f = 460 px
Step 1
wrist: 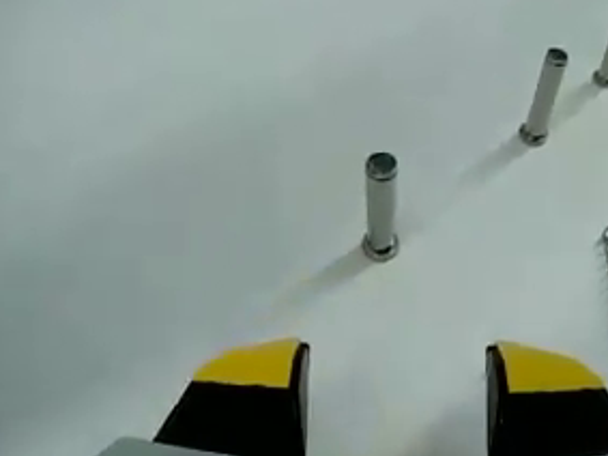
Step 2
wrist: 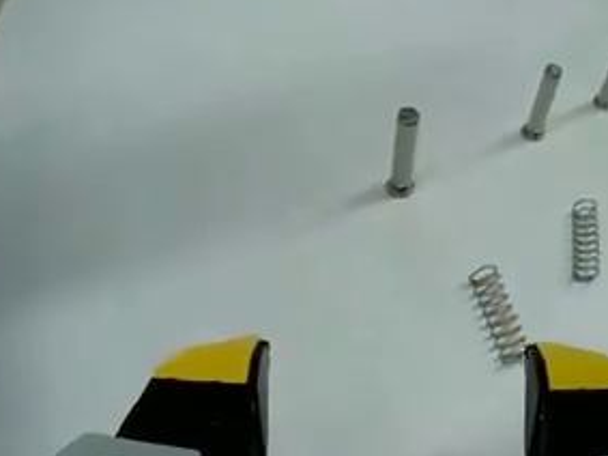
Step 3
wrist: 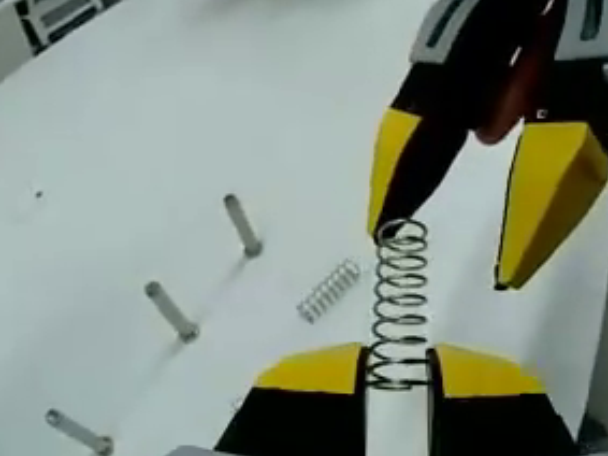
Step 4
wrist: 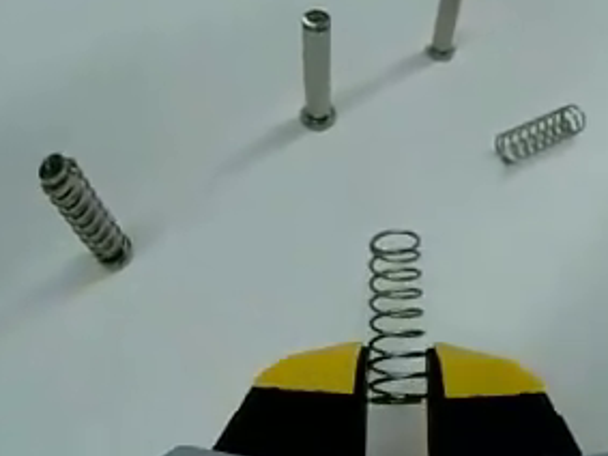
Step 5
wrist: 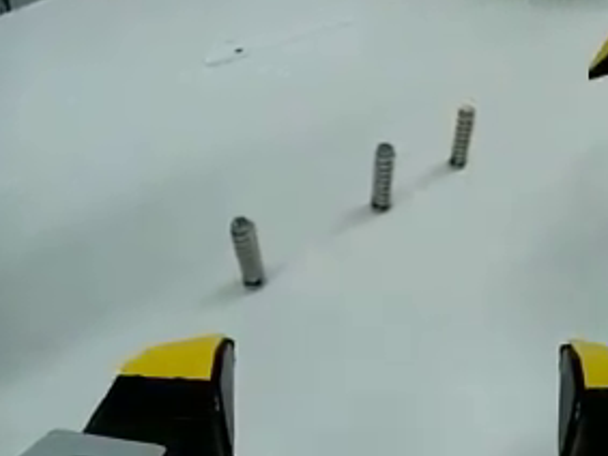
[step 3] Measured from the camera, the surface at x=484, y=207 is 33.3 centimeters away.
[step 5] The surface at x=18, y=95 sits 51.8 centimeters from the camera.
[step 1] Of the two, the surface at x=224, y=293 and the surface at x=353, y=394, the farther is the surface at x=224, y=293.
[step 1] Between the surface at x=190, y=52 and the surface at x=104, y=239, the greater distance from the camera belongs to the surface at x=190, y=52.
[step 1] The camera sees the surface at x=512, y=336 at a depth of 17.2 centimeters.
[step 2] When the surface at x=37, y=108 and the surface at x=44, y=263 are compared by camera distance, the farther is the surface at x=37, y=108.
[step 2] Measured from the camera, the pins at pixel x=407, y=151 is 23.6 centimeters away.
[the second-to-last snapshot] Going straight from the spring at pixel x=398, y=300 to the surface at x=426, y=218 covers 3.8 centimeters.
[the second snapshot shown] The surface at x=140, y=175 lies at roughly 29.1 centimeters from the camera.
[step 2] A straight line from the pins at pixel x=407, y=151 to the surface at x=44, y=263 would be 23.0 centimeters long.
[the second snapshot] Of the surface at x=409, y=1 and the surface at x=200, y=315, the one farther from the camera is the surface at x=409, y=1.
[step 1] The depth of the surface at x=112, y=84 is 30.9 centimeters.
